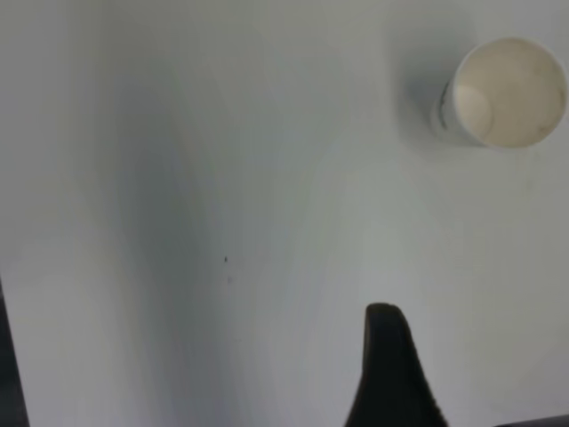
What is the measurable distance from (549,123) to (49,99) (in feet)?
1.508

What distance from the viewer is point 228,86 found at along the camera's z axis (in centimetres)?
54.0

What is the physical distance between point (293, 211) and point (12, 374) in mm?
328

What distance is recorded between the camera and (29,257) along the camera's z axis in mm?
541

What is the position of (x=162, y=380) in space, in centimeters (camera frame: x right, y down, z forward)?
(-12.7, 15.9, 54.4)

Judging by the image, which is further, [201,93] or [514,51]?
[201,93]

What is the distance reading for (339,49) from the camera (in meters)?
0.540

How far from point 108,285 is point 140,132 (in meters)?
0.154

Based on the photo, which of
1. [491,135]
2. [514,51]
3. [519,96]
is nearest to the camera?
[514,51]

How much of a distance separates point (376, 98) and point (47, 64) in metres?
0.324

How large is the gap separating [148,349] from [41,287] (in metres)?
0.121

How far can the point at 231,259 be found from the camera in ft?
1.780

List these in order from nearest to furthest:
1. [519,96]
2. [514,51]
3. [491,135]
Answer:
1. [514,51]
2. [519,96]
3. [491,135]

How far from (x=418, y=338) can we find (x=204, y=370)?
0.215 metres

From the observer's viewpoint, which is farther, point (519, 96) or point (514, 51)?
point (519, 96)

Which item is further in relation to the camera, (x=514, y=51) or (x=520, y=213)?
(x=520, y=213)

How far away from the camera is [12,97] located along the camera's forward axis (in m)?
0.538

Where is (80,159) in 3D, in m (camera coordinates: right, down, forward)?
(-0.207, -0.060, 0.540)

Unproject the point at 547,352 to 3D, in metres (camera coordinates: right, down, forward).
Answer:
(0.254, 0.132, 0.546)

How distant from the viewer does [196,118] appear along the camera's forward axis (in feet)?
1.772

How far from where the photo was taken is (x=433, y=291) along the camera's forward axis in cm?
54.4

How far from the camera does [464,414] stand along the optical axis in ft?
1.792

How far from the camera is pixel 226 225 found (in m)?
0.542
